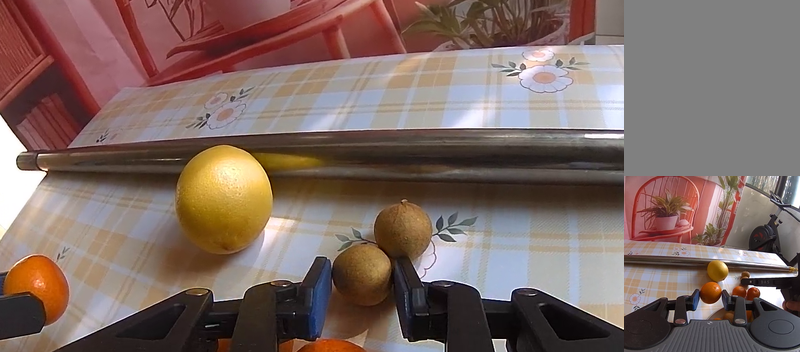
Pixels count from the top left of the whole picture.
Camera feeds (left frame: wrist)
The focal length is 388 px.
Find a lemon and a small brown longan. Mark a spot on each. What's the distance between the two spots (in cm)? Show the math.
Lemon: at (223, 200), depth: about 18.3 cm
Small brown longan: at (361, 281), depth: about 13.9 cm
Offset in the image plane: about 7.4 cm
Depth offset = 18.3 - 13.9 = 4.4 cm
Distance = sqrt(offset in the image plane^2 + depth offset^2) = sqrt(7.4^2 + 4.4^2) = 8.6 cm
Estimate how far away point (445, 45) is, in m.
0.69
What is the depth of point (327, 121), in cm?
28.1
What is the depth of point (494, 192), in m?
0.19
